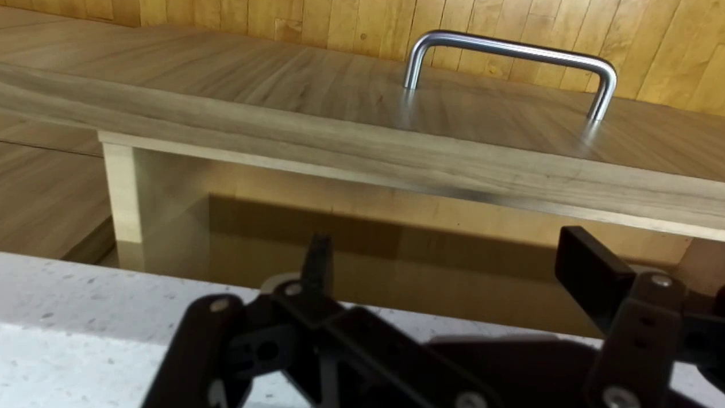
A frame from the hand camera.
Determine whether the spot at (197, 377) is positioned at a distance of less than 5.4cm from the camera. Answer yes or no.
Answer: no
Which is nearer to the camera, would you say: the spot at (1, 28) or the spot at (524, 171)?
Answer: the spot at (524, 171)
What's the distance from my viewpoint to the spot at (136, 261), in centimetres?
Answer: 21.4cm
